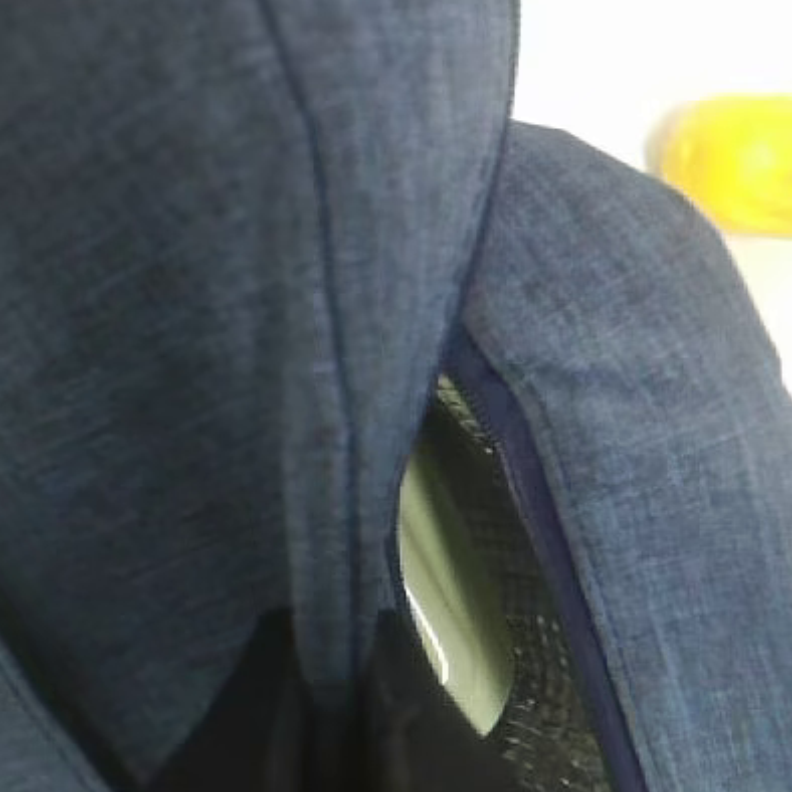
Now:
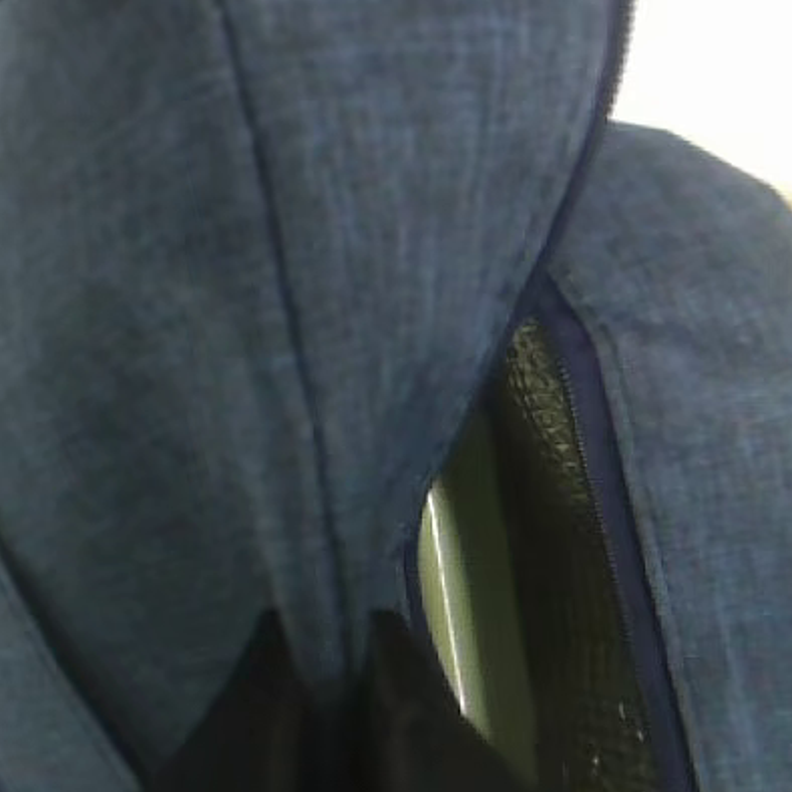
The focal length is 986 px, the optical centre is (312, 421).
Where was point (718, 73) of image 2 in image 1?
out of view
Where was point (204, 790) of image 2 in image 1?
on the gripper
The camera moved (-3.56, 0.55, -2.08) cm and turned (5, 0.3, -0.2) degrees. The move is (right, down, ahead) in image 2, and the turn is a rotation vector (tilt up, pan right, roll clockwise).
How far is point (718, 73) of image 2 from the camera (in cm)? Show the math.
Same point in image 1: out of view, so can't triangulate
Estimated depth ≈ 38.0 cm
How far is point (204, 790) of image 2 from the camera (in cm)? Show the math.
Same point in image 1: it moves with the camera, so can't triangulate
Estimated depth ≈ 7.5 cm
